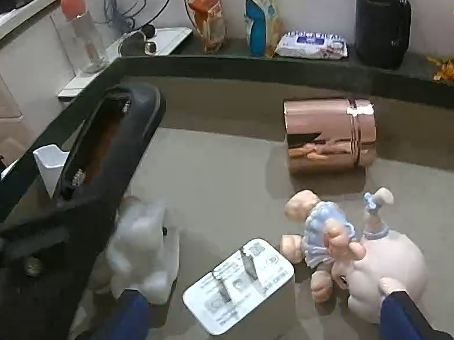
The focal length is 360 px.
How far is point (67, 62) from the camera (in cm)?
92.4
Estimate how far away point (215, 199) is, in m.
0.22
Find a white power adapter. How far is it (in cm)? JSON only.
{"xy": [245, 301], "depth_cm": 12.4}
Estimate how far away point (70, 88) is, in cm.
92.1
